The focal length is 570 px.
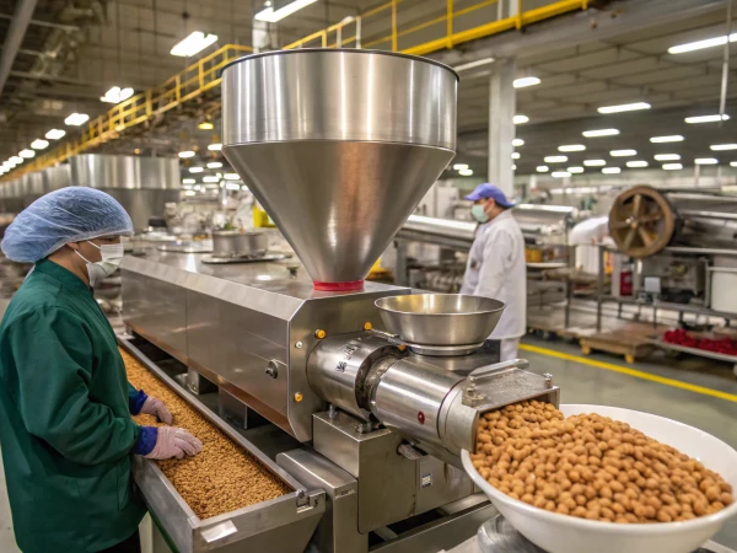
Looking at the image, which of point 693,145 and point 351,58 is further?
point 693,145

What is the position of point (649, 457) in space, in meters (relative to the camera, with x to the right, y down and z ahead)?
(0.50, 0.33, 1.00)

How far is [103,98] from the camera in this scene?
10441 millimetres

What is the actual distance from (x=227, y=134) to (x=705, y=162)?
21.6m

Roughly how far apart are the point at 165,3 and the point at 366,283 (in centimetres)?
841

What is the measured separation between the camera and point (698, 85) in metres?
11.2

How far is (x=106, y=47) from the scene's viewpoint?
10455 millimetres

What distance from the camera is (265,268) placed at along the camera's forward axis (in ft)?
8.41

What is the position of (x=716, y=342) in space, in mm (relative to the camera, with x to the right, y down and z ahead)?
(3282, 620, 5211)

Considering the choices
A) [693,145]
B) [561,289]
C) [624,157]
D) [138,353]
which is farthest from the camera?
[624,157]

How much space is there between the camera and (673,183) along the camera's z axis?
1860cm

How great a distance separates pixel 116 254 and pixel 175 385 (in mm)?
675

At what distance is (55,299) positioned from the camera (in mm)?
1500

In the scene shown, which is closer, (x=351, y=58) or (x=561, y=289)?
(x=351, y=58)

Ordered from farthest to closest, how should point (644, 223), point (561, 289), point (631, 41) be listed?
point (631, 41), point (561, 289), point (644, 223)

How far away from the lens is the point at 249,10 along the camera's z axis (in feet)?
29.3

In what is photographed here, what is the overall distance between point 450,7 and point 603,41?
14.7 feet

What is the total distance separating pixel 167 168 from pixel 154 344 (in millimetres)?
3201

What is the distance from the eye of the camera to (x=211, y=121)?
9.98m

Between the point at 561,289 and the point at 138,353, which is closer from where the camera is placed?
the point at 138,353

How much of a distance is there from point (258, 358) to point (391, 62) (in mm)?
939

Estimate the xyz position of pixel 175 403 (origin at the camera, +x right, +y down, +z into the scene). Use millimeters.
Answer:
(-747, 493, 2268)

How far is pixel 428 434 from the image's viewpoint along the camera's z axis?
130cm
